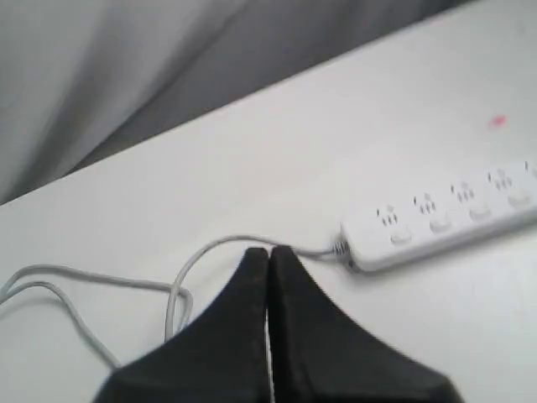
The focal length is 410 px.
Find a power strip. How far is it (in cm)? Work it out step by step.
Position in the image: (480, 206)
Endpoints: (435, 186), (454, 246)
Size in the image = sqrt((454 - 435)^2 + (246 - 186)^2) = 63 px
True size: about 6.6 cm
Depth = focal length * true size / size in the image = 410 * 6.6 / 63 = 43.0 cm
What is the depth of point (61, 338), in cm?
47.4
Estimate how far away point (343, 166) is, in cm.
54.4
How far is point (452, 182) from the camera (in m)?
0.447
